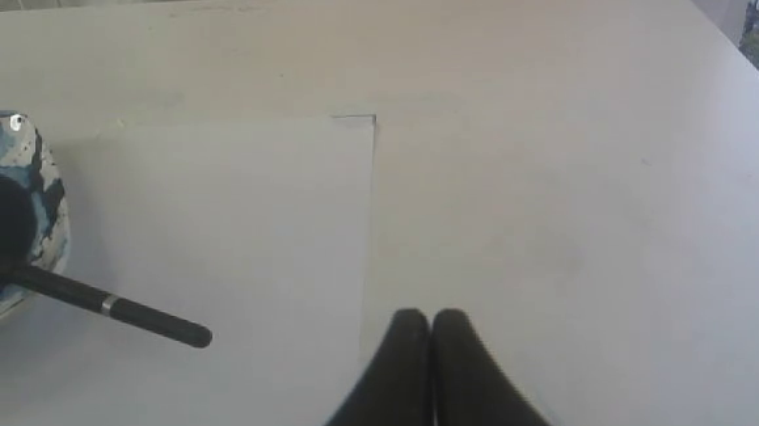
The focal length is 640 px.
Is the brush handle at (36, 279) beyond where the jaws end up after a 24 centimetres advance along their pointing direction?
no
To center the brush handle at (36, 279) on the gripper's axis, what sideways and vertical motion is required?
Go 17.9 centimetres left and 7.4 centimetres down.
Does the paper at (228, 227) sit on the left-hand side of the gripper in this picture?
yes
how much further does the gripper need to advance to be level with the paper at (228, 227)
I'd say 26.2 centimetres.
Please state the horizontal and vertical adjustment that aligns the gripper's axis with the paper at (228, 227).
The gripper should go 11.4 centimetres left and 8.7 centimetres down.
